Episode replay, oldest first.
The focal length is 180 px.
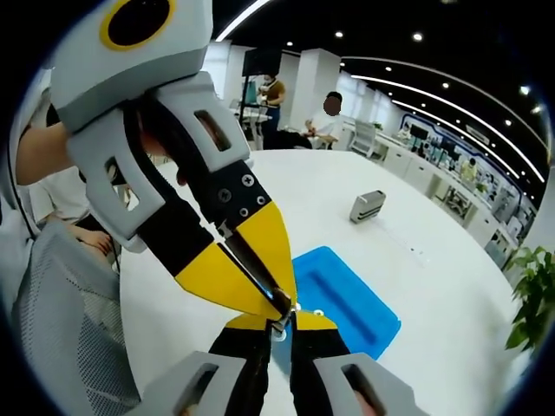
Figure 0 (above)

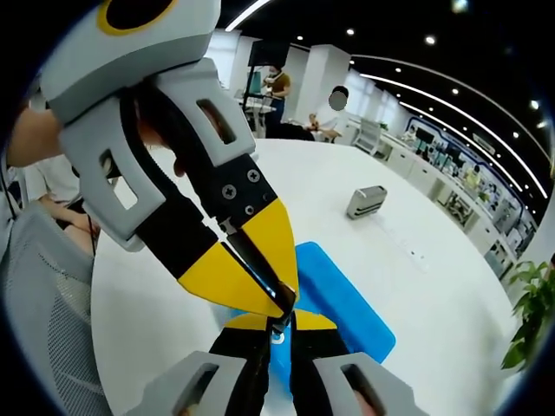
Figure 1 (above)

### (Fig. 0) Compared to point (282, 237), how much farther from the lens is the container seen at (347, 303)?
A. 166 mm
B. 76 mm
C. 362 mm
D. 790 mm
A.

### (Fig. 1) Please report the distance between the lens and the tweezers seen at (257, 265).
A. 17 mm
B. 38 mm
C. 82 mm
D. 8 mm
C.

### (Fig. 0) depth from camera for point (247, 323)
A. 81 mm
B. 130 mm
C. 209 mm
A.

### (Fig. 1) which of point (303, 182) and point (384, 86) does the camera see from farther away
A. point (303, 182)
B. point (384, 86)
B.

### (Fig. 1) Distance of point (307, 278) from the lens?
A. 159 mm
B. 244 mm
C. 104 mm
B.

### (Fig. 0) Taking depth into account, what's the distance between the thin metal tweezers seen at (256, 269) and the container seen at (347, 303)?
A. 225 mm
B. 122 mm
A.

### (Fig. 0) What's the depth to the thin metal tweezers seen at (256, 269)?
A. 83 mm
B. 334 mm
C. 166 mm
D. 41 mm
A.

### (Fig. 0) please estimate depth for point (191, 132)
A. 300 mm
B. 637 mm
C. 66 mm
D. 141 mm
C.

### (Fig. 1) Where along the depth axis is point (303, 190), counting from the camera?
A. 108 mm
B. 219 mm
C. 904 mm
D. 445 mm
D.

